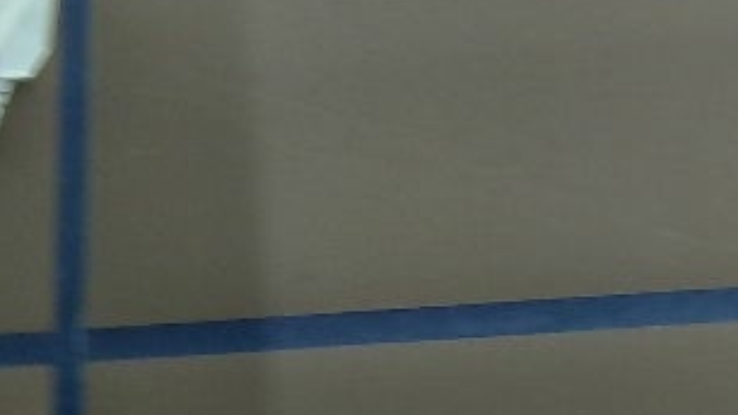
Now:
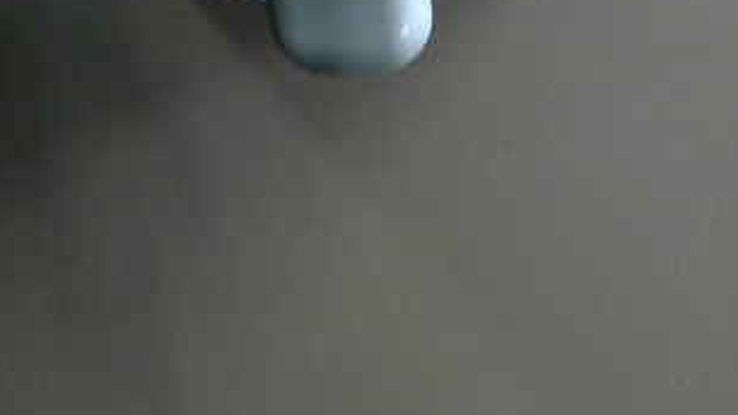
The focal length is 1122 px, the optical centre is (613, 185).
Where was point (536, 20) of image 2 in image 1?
out of view
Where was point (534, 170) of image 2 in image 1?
out of view
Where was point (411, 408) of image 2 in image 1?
out of view
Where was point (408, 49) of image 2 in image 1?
out of view
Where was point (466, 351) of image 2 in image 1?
out of view
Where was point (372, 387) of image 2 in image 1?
out of view
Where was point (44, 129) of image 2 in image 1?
out of view
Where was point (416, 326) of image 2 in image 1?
out of view
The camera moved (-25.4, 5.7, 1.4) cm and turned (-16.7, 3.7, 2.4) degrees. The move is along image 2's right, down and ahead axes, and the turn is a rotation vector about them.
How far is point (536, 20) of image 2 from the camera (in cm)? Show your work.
Same point in image 1: out of view, so can't triangulate
Depth ≈ 32.1 cm
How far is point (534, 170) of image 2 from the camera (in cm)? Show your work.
Same point in image 1: out of view, so can't triangulate
Depth ≈ 32.5 cm
